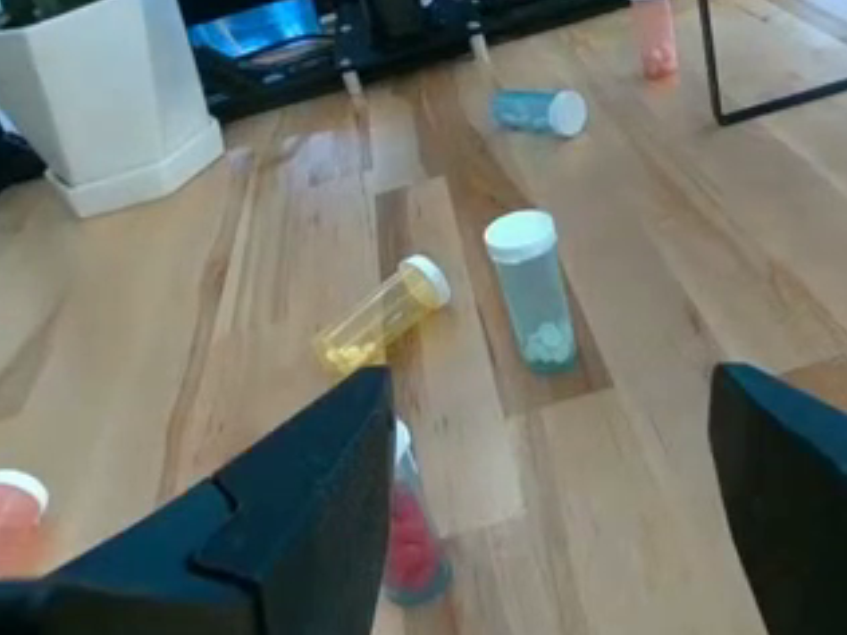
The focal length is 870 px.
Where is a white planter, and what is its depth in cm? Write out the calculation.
Location: (87, 73)
Edges: (64, 18), (127, 206)
Size in the image = sqrt((127 - 64)^2 + (206 - 18)^2) = 198 px
Actual size ≈ 13.1 cm
Distance = focal length * actual size / size in the image = 870 * 13.1 / 198 = 57.6 cm
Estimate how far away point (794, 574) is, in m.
0.083
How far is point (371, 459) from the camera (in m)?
0.088
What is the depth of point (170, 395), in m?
0.395
